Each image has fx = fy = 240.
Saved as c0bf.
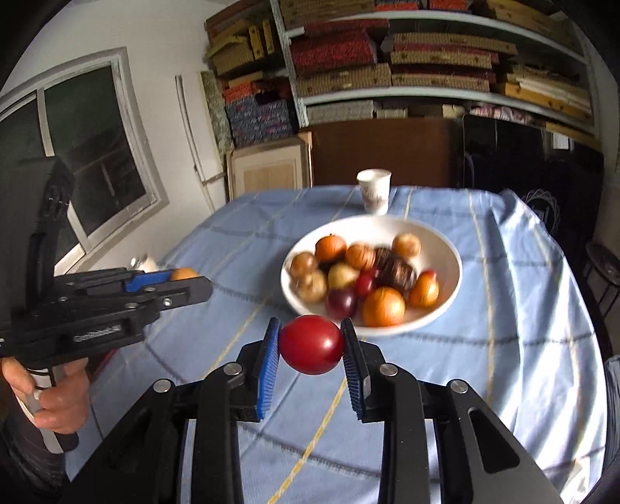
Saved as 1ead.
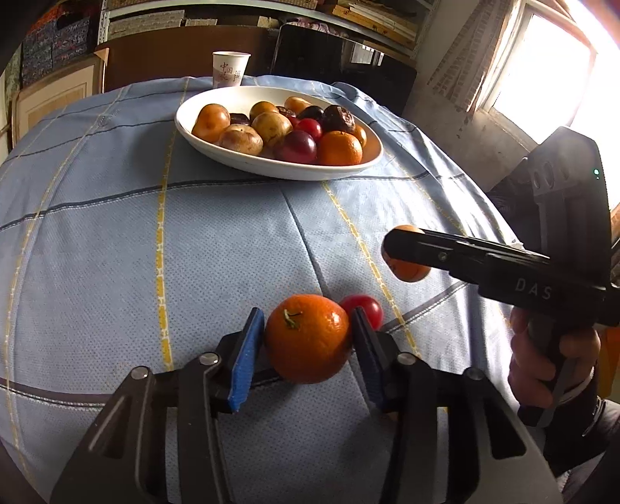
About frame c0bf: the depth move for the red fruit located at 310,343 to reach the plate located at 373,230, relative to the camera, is farther
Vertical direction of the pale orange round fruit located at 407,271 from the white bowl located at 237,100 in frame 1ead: down
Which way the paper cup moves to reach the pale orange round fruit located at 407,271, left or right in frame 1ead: right.
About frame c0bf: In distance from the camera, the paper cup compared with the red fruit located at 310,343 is farther.
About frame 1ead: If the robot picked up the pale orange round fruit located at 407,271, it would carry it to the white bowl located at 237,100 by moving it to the left in the frame.
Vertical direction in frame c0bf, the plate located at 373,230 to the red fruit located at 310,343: down.
